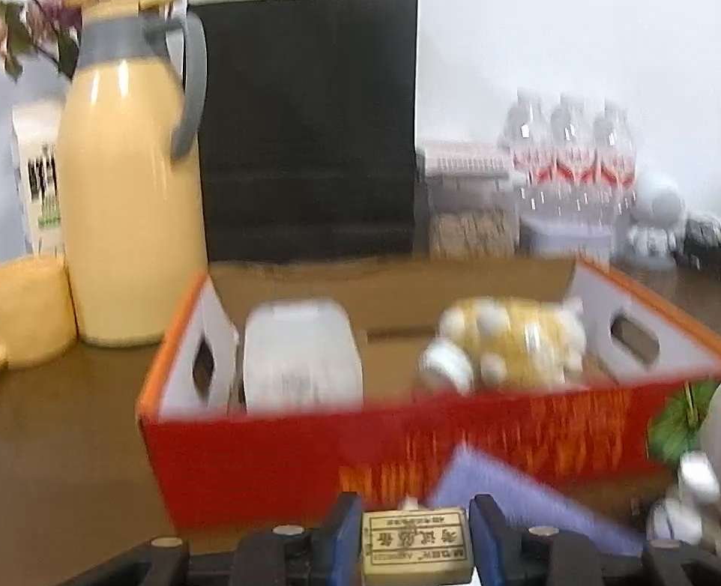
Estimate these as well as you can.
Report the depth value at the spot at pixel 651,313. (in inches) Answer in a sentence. The camera depth at the spot at pixel 651,313 is 14.4 inches.
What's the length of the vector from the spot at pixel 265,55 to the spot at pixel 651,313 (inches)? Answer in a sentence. The Euclidean distance from the spot at pixel 265,55 to the spot at pixel 651,313 measures 18.0 inches.
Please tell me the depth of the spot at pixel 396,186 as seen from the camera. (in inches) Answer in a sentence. The spot at pixel 396,186 has a depth from the camera of 23.9 inches.
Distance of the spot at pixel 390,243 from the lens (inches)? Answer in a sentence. Judging by eye, the spot at pixel 390,243 is 24.6 inches from the camera.
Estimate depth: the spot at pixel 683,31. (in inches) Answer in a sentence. The picture puts the spot at pixel 683,31 at a depth of 26.4 inches.
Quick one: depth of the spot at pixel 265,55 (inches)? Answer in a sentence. The spot at pixel 265,55 is at a depth of 22.1 inches.
